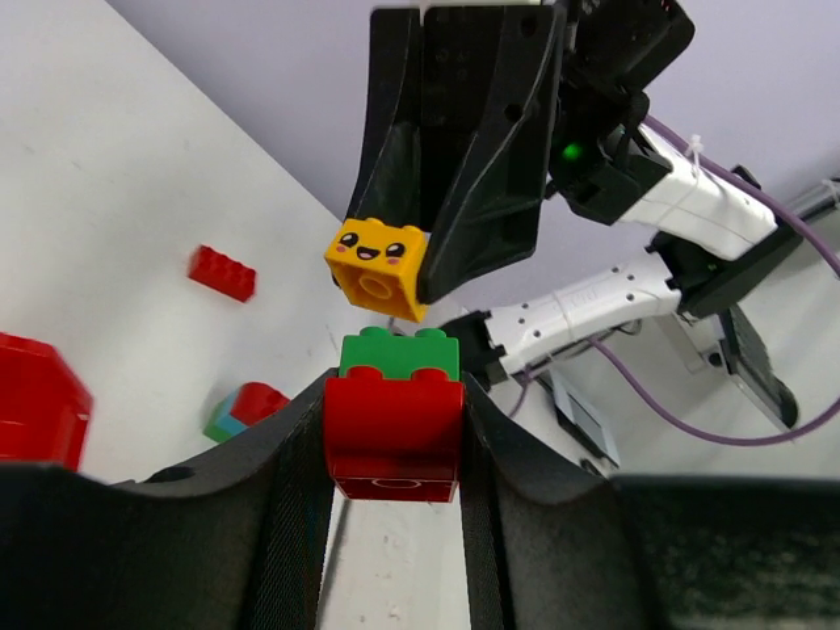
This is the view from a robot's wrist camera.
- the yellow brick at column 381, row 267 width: 3.4 cm
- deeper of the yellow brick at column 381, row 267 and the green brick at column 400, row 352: the yellow brick
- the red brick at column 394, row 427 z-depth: 11.5 cm
